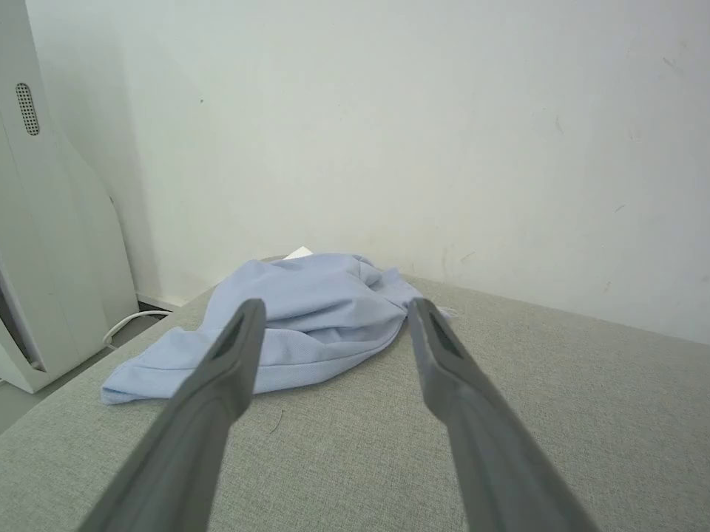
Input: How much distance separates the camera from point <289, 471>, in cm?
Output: 24.5 cm
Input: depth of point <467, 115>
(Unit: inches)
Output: 22.4 in
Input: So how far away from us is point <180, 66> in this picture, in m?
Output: 0.702 m
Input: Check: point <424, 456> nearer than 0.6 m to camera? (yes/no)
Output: yes
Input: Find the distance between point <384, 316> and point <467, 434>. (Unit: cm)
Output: 28.2 cm
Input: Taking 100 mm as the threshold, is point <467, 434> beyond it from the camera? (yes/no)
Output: no
